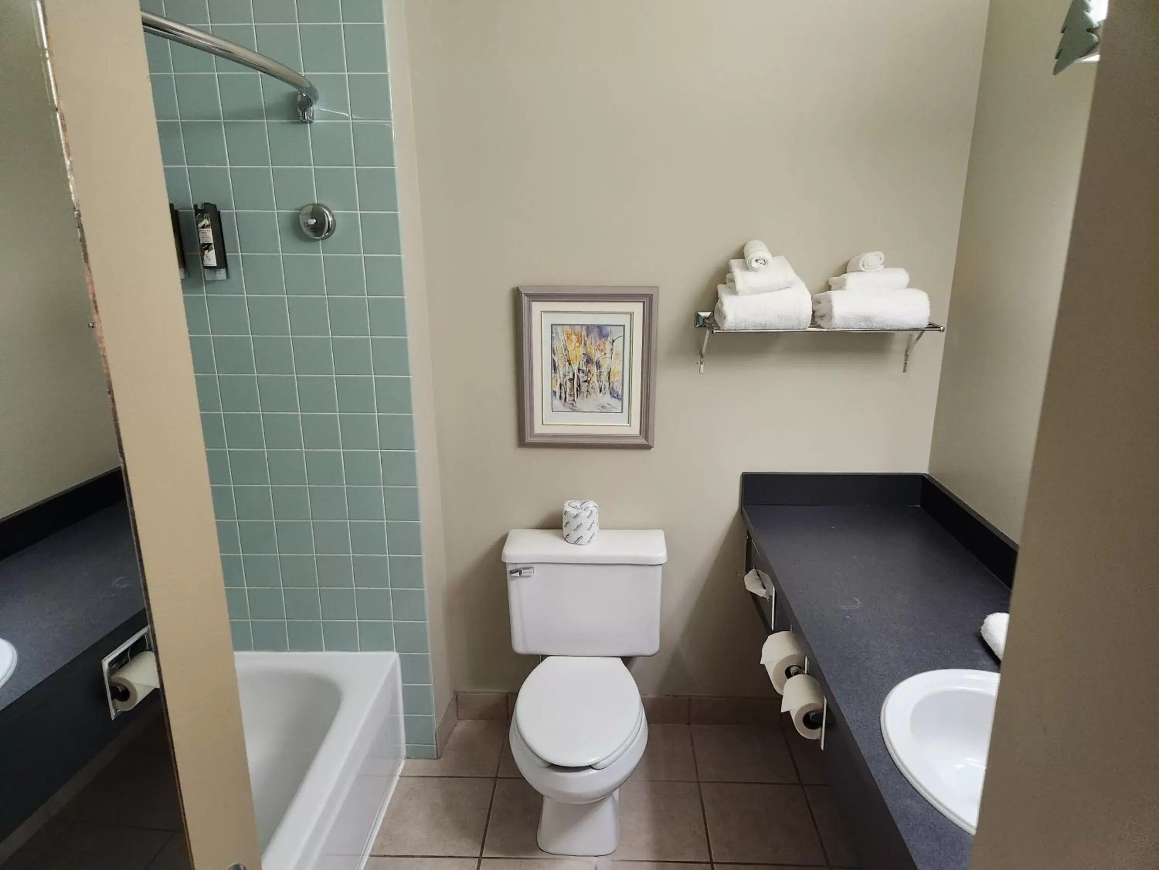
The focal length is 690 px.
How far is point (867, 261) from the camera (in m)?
1.934
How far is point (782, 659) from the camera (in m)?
1.634
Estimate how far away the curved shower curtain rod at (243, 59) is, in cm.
142.7
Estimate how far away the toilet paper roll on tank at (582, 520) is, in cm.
212.1
